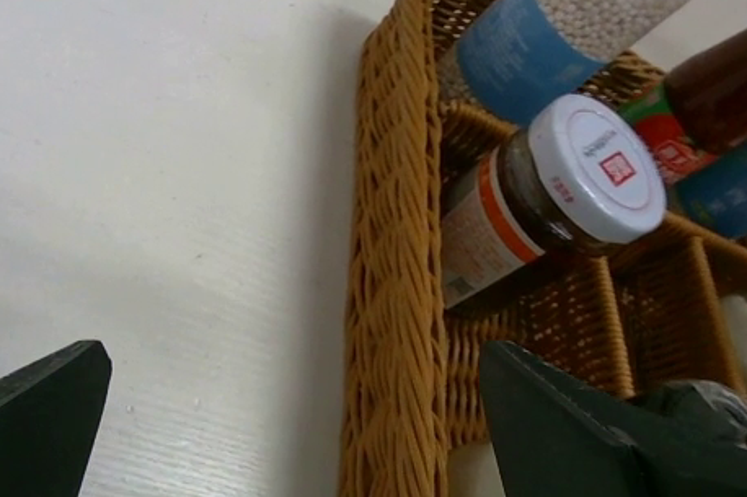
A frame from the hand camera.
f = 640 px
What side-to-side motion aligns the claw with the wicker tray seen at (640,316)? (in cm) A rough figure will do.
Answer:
19 cm to the right.
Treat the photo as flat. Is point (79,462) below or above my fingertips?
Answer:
Below.
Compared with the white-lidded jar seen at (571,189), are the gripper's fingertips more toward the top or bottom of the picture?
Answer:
Bottom.
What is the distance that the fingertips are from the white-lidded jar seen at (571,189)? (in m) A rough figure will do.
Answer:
Around 0.13 m.
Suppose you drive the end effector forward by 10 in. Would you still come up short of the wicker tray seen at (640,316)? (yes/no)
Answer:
No.
